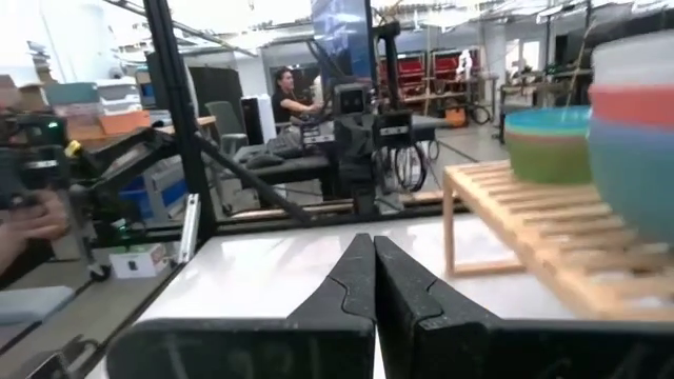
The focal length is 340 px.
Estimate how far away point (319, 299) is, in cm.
6.5
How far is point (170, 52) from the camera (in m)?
0.736
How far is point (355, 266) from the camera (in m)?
0.081
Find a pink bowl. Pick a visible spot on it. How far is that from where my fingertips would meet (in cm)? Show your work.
Where the fingertips would meet: at (374, 249), depth ~ 10.9 cm
Pink bowl: at (635, 105), depth ~ 20.0 cm
Ahead = object depth - fingertip depth = 20.0 - 10.9 = 9.1 cm
Right of the fingertips ~ 16.4 cm
Down from the fingertips ~ -6.9 cm
Distance = sqrt(ahead**2 + right**2 + down**2) = sqrt(9.1**2 + 16.4**2 + (-6.9)**2) = 20.0 cm
